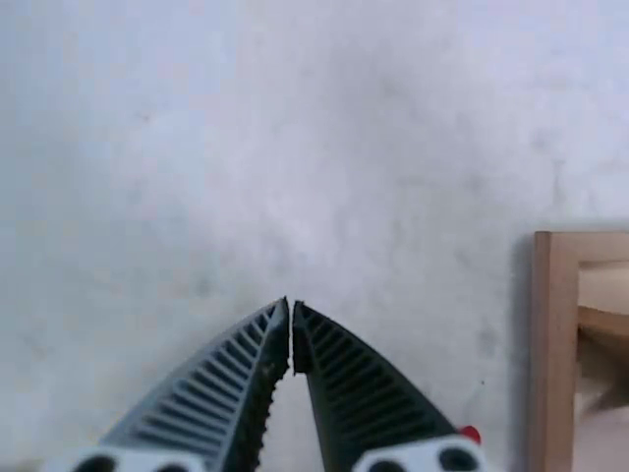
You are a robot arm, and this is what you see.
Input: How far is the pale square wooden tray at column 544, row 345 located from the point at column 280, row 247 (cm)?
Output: Approximately 8.8 cm
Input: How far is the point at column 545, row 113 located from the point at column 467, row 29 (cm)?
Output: Approximately 3.6 cm
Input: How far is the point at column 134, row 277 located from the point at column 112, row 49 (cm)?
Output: Approximately 6.7 cm
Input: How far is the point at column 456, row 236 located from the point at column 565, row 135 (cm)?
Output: Approximately 4.8 cm
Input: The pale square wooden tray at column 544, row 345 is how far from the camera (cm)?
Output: Approximately 14.0 cm
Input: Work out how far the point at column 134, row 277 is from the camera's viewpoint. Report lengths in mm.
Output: Approximately 133 mm
